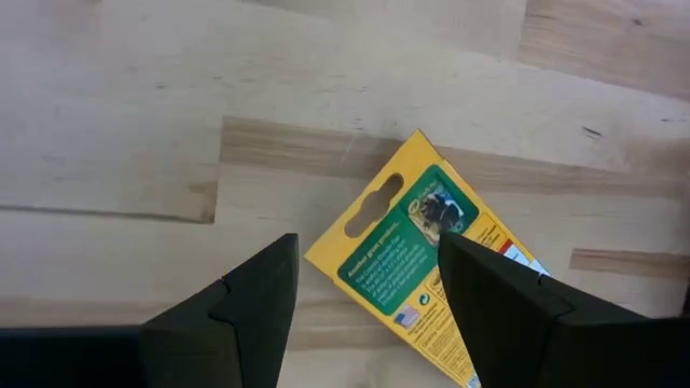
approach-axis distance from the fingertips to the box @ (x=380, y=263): 0.04 m
